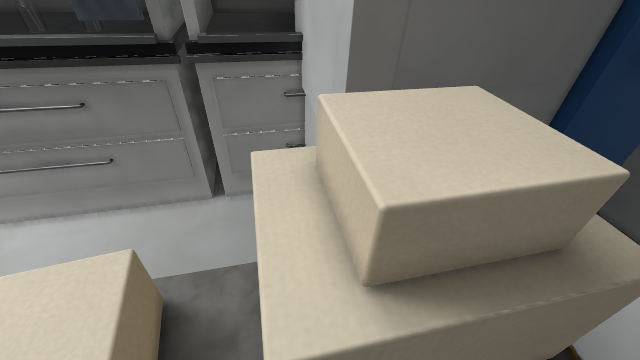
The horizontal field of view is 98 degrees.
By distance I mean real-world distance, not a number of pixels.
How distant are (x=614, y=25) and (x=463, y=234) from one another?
1064 mm

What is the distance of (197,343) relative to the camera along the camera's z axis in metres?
0.37

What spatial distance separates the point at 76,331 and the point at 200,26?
50.49 inches

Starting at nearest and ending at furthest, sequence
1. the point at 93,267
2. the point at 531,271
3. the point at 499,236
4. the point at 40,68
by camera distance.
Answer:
the point at 499,236 → the point at 531,271 → the point at 93,267 → the point at 40,68

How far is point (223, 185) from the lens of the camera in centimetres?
185.0

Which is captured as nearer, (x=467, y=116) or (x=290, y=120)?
(x=467, y=116)

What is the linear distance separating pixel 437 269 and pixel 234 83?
52.54 inches

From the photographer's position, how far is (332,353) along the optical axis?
0.617 ft

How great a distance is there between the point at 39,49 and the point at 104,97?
0.25 m

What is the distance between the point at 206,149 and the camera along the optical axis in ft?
5.67

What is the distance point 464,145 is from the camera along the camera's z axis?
22.8 centimetres

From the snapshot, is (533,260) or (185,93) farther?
(185,93)

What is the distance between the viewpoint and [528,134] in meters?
0.25

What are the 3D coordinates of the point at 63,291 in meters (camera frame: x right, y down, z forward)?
(-0.271, 0.118, 0.297)

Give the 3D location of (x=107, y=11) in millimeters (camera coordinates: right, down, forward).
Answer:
(-804, -637, 1063)

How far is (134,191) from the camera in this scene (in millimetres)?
1593

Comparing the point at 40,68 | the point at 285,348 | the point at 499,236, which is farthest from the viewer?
the point at 40,68

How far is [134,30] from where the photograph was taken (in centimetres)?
131.6

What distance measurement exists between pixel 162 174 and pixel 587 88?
6.109 ft

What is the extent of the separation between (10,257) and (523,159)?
6.793 ft

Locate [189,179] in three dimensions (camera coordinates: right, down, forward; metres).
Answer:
(-0.755, -0.003, 1.625)

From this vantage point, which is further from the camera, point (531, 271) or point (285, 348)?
point (531, 271)

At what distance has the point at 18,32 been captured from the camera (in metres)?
1.21
